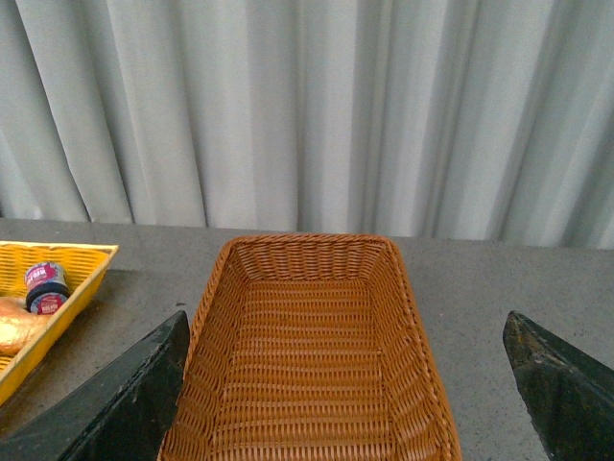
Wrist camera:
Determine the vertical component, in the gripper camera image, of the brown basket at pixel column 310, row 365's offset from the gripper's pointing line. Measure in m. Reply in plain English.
That's 0.265 m down, gripper frame.
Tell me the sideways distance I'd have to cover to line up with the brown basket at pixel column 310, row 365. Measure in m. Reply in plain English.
Estimate: 0.006 m left.
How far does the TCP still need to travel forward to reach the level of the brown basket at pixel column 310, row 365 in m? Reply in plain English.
That'd be 0.216 m.
